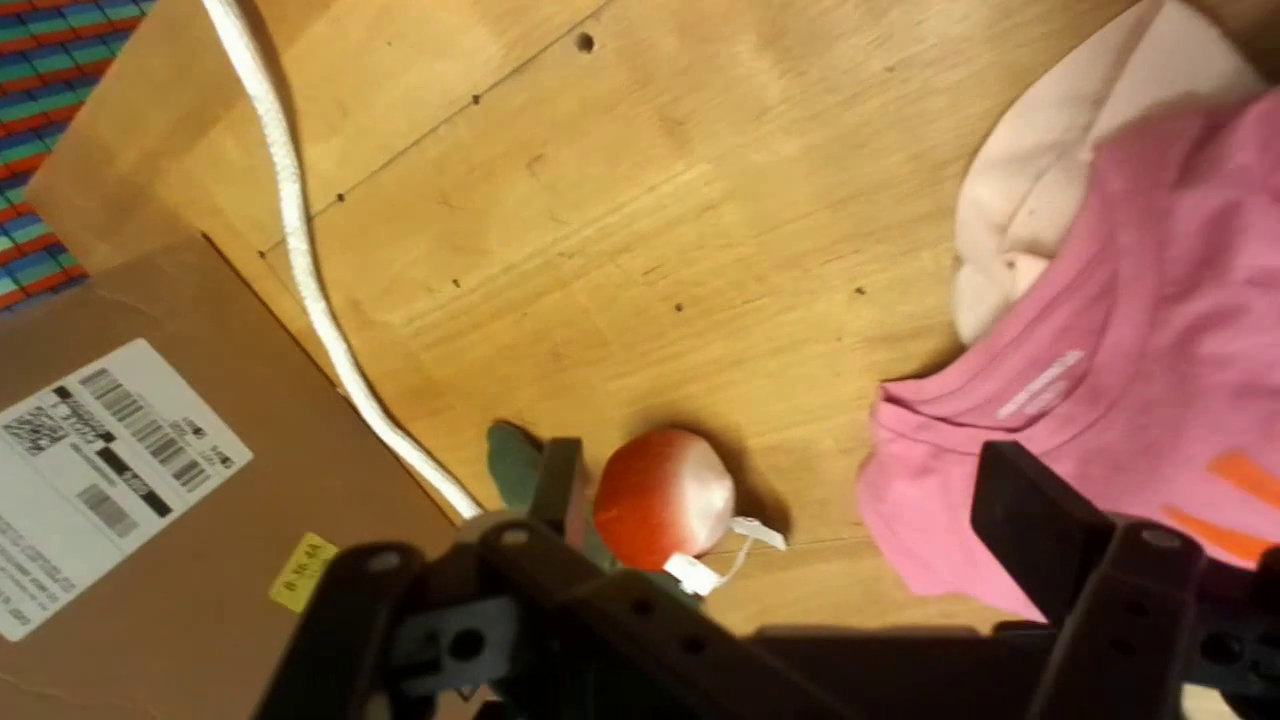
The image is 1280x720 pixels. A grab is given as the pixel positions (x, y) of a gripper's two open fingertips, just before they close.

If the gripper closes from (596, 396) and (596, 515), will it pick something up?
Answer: No

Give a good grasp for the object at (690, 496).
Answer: [[595, 462], [744, 525]]

